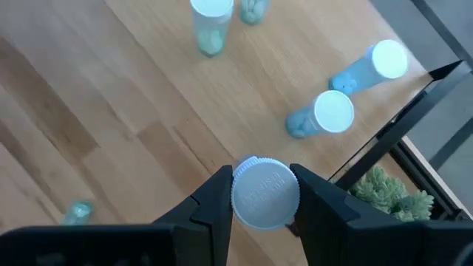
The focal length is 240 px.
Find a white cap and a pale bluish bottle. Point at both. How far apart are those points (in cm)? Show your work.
White cap: pixel (264, 188), depth ≈ 9.0 cm
Pale bluish bottle: pixel (381, 66), depth ≈ 15.2 cm
Difference in the image plane ≈ 10.3 cm
Depth difference = 15.2 - 9.0 = 6.2 cm
Straight-line distance = √(difference in the image plane² + depth difference²) = √(10.3² + 6.2²) = 12.0 cm
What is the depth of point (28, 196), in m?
0.300
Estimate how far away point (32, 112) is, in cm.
31.2
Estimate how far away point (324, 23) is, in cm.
22.1
